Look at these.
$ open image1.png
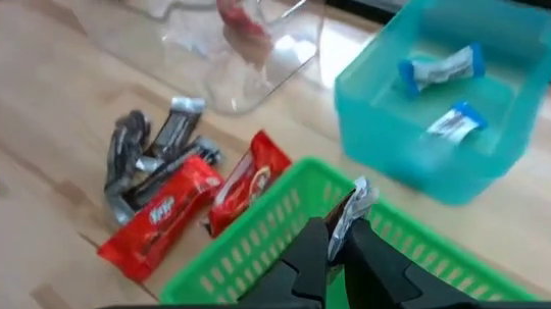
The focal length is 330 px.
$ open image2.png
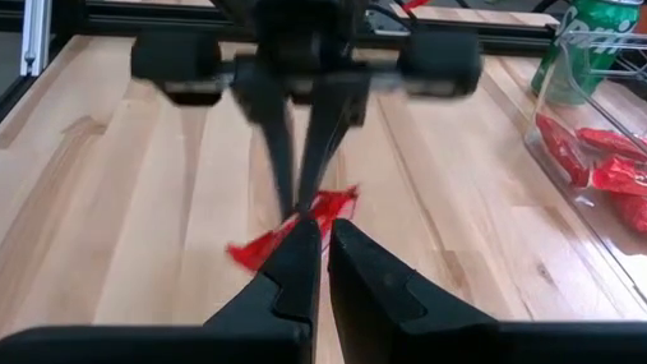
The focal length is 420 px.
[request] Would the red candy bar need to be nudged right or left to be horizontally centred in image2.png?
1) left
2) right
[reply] 1) left
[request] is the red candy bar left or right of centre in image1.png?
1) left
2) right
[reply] 1) left
